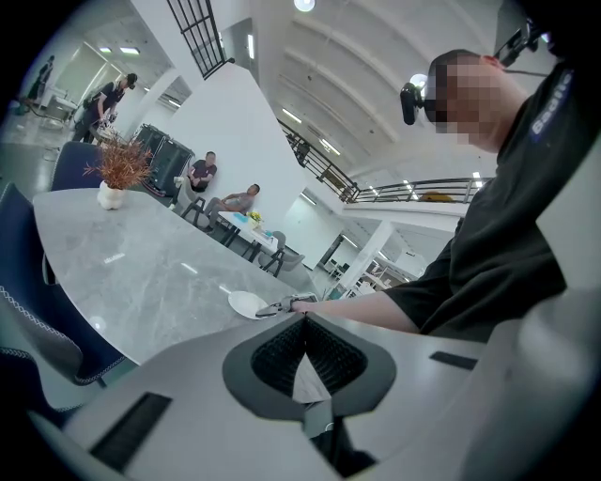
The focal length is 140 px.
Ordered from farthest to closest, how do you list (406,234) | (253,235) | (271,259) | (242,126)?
(406,234) > (242,126) > (271,259) > (253,235)

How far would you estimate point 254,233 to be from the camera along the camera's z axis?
4.569 ft

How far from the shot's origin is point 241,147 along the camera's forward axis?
2.71 m

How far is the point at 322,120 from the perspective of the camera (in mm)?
5650

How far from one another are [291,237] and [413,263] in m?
4.68

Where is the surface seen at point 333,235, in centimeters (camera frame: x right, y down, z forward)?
(141.0, -29.5, 626.0)

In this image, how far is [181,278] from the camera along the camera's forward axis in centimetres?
35.1

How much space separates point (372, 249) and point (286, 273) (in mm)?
2175

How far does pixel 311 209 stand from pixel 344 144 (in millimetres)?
4055

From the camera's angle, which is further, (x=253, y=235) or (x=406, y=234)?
(x=406, y=234)

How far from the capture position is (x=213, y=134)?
2458 mm

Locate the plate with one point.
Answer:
[245, 303]

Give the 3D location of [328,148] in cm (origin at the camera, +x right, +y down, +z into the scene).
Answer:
(137.0, -497.0, 669.0)

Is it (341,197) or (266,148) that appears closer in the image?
(266,148)

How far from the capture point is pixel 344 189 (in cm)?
513.3

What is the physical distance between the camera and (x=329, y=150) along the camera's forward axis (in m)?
6.76

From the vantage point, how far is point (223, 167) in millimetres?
2699

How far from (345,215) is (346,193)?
1.18 metres
